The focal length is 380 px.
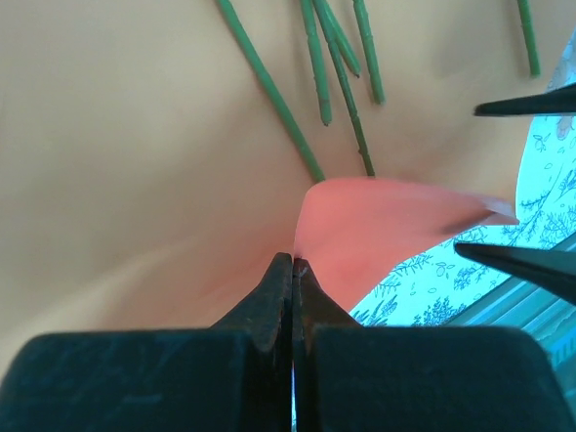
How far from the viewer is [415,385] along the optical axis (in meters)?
0.030

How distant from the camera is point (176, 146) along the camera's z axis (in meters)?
0.163

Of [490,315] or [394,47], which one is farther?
[490,315]

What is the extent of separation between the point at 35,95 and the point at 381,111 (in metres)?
0.157

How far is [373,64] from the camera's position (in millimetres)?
191

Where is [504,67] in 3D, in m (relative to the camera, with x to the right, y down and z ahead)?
(0.135, -0.093, 0.237)

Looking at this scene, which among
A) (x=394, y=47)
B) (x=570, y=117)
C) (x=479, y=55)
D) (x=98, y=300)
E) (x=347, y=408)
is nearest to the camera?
(x=347, y=408)

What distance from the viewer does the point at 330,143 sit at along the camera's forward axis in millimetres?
195

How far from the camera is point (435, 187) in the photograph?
0.770 ft

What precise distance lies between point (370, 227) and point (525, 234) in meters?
0.158

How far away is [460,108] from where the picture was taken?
22.9 cm

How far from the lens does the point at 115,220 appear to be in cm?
16.0

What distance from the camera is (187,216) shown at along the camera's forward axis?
173 mm

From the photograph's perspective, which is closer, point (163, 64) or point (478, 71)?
point (163, 64)

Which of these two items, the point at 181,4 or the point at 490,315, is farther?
the point at 490,315

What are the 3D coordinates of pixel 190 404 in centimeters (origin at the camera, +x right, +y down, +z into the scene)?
(-0.8, 1.5, 3.0)

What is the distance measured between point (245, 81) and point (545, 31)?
0.209 m

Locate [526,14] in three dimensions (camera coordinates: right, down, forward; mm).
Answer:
(144, -121, 227)

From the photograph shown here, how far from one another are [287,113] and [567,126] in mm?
233

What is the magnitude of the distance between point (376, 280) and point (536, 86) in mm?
171

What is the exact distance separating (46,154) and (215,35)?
0.081 meters

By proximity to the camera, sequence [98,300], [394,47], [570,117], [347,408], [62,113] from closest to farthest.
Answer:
[347,408]
[62,113]
[98,300]
[394,47]
[570,117]

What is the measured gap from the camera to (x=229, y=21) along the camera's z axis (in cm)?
15.7
